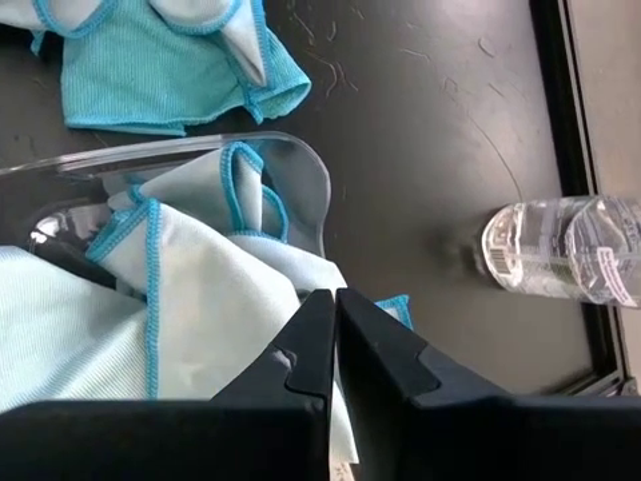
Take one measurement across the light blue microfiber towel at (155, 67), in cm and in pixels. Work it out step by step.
Real span ≈ 14.7 cm
Opposite edges: (63, 67), (298, 67)
Span in pixels = 298 - 63 = 235 px
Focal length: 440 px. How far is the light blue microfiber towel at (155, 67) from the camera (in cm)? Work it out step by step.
Distance = focal length × real span / span in pixels = 440 × 14.7 / 235 = 27.5 cm
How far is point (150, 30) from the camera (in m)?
0.259
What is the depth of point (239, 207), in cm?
22.8
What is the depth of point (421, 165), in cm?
37.5
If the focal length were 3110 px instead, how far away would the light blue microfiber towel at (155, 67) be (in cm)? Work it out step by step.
Distance = focal length × real span / span in pixels = 3110 × 14.7 / 235 = 194.5 cm
